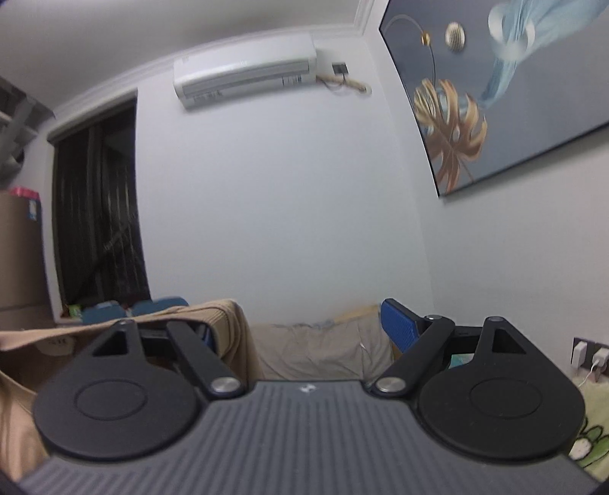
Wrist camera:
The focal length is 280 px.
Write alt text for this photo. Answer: A black gripper with blue tips in a white room with an air conditioner and a large wall picture.
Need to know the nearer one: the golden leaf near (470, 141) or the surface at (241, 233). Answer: the golden leaf near (470, 141)
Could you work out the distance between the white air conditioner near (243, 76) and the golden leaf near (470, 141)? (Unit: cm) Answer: about 120.9 centimetres
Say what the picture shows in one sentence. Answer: The picture shows a gripper's view of a white-walled room with beige fabric, a dark window, a wall-mounted air conditioner and a large picture of a golden leaf on a grey background.
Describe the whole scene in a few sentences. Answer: A black gripper with two jaws tipped in blue reaches into a white-walled room, with beige fabric beside and beyond it. A white air conditioner is mounted high on the far wall, with a dark window to its left. On the right wall hangs a large picture with a golden leaf, above plugs in a power outlet and a pale green fabric with a flower pattern.
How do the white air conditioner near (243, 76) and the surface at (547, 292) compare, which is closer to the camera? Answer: the surface at (547, 292)
